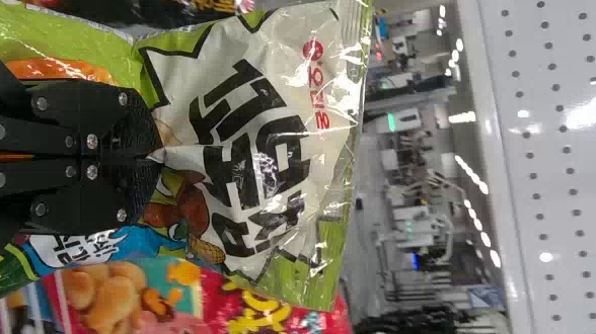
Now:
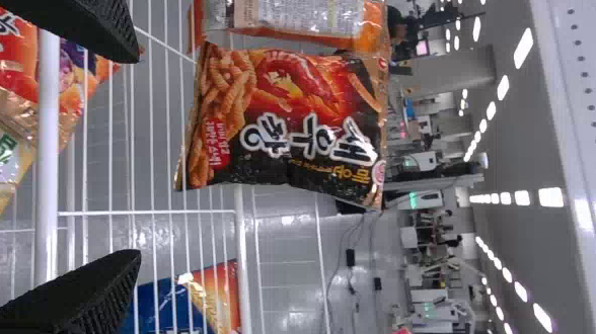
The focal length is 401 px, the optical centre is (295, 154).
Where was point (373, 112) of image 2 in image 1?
out of view
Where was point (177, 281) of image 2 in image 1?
hidden
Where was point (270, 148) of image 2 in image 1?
out of view
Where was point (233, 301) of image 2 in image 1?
hidden
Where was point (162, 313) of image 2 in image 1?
hidden
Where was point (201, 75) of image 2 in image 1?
out of view
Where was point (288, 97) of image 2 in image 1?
out of view
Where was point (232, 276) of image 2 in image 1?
hidden
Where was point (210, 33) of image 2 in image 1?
out of view
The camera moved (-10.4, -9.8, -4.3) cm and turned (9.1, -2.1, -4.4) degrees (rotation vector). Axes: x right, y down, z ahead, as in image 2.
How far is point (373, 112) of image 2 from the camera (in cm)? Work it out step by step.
Match in image 1: out of view, so can't triangulate
Depth ~ 40.1 cm
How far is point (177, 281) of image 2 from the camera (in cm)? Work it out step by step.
Match in image 1: hidden, so can't triangulate
Depth ~ 42.2 cm
